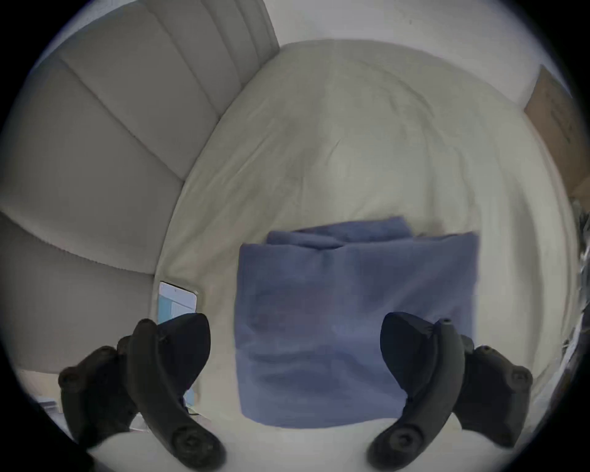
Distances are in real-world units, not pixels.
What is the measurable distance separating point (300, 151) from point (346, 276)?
16.5 centimetres

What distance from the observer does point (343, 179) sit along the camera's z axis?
0.188 meters

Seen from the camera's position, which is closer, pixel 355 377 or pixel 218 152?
pixel 355 377

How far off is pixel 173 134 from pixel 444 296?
0.427 metres

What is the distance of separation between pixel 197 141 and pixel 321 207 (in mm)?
271

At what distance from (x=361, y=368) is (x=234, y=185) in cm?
25.8

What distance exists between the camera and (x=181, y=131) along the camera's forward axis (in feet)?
0.733

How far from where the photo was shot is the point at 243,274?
17.6 centimetres

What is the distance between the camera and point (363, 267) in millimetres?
158

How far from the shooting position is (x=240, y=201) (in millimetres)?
207

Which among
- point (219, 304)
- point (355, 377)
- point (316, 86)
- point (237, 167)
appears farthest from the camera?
point (316, 86)

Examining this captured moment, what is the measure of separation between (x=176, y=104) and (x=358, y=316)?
395 millimetres

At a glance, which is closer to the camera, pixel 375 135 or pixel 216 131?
pixel 375 135

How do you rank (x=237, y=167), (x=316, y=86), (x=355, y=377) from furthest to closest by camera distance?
(x=316, y=86) > (x=237, y=167) > (x=355, y=377)

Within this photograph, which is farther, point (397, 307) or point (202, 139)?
point (202, 139)

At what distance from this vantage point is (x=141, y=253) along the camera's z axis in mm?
185

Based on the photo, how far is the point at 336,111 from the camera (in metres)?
0.226

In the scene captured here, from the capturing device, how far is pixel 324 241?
0.565 ft

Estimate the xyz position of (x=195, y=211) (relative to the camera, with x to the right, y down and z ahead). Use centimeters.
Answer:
(-14.0, -3.6, 21.9)

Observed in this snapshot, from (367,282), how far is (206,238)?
0.621 ft

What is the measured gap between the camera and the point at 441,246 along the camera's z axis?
145 mm

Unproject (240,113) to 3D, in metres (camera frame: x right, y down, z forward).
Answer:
(-0.109, -0.243, 0.278)

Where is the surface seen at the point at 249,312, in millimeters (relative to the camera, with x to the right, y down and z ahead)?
(-46, 76, 162)
